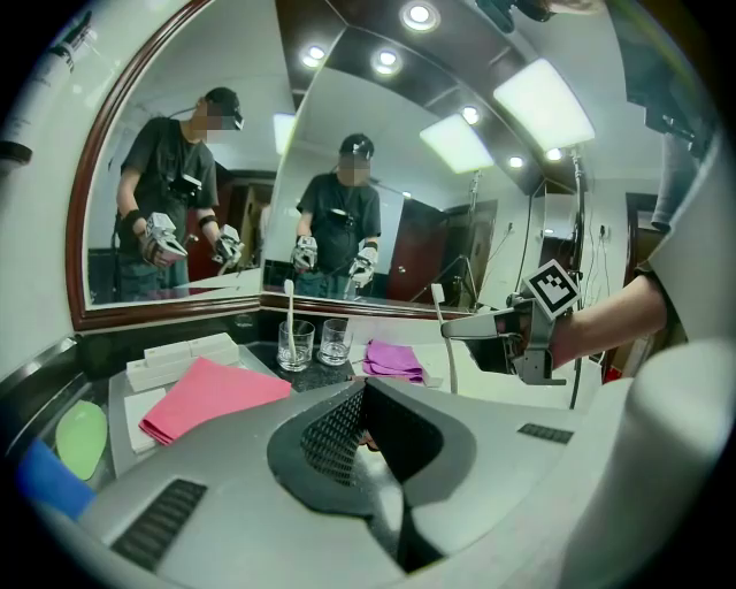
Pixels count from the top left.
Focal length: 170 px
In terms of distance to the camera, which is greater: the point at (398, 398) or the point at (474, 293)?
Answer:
point at (474, 293)
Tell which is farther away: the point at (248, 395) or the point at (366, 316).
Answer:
point at (366, 316)
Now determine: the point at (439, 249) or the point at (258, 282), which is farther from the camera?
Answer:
point at (439, 249)
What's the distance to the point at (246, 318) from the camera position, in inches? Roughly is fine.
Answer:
14
